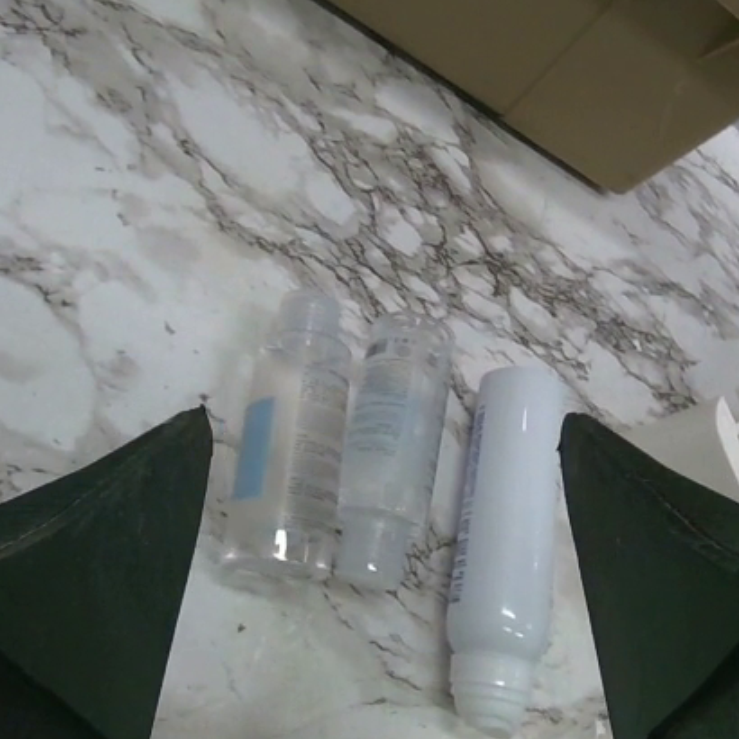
- Would tapping the marble from the right move it closer to the middle of the image?
Options: yes | no
- no
- If the marble were nudged slightly to the left in the image, would the gap between it and the whitish bottle seen at 285,498 in the photo shrink?
Options: no | yes
- no
